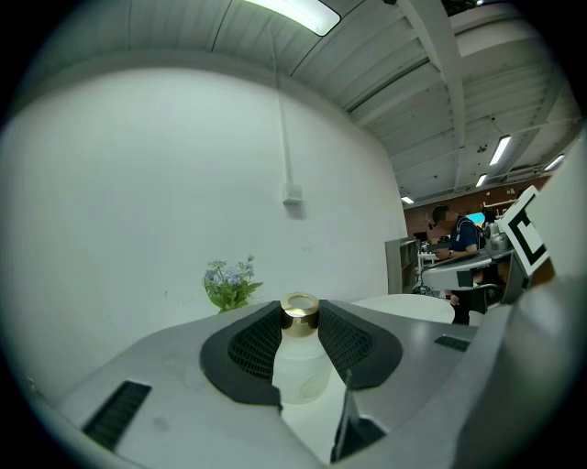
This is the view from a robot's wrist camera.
- Between the spot at pixel column 391, row 119 and the spot at pixel column 210, row 278, which is further from where the shot was taken?
- The spot at pixel column 391, row 119.
- The spot at pixel column 190, row 203 is further than the spot at pixel column 320, row 315 by how much?
- 29.9 cm.
- Estimate the real-world distance between the spot at pixel column 296, row 322 and the spot at pixel column 320, row 315.
- 2.0 cm.
- i need the depth for the spot at pixel column 378, row 152
- 147.7 cm.
- Give the depth of the spot at pixel column 296, row 322 relative to the camera.
- 9.6 cm.
- Estimate depth: the spot at pixel column 227, row 183.
- 47.7 cm.
